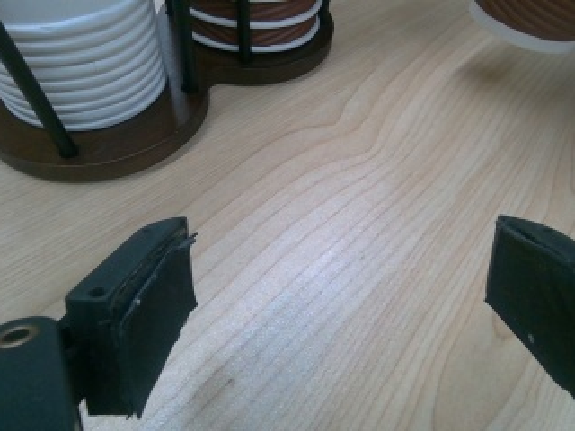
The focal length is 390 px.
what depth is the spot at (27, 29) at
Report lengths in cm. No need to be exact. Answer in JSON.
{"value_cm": 14}
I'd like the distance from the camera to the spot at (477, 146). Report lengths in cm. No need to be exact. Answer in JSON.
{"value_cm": 21}
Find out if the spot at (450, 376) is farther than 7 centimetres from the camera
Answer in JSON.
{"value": true}
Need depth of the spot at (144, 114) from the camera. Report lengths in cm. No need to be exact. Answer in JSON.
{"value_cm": 18}
